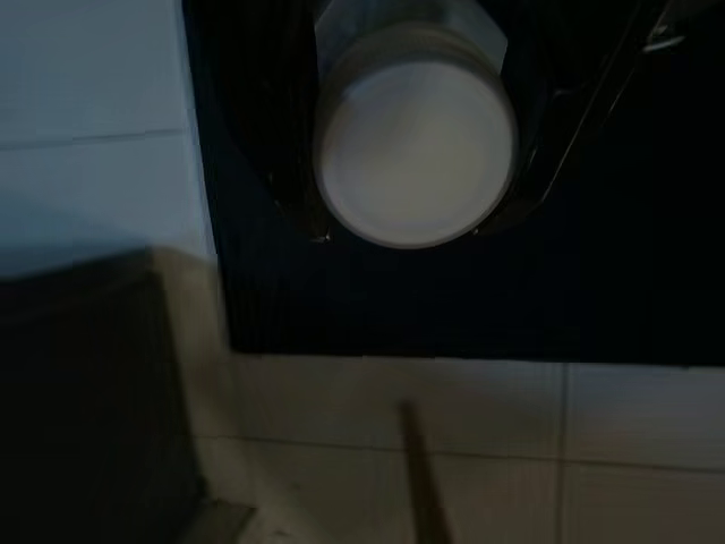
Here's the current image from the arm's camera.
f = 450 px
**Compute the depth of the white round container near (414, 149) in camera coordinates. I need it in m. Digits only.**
0.079

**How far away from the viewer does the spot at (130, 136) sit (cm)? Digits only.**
81.0

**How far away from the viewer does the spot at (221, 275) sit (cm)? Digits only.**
84.9

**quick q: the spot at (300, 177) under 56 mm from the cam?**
no

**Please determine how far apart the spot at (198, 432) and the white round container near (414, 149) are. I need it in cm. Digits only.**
100.1

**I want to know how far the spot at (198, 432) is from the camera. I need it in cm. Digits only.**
94.8

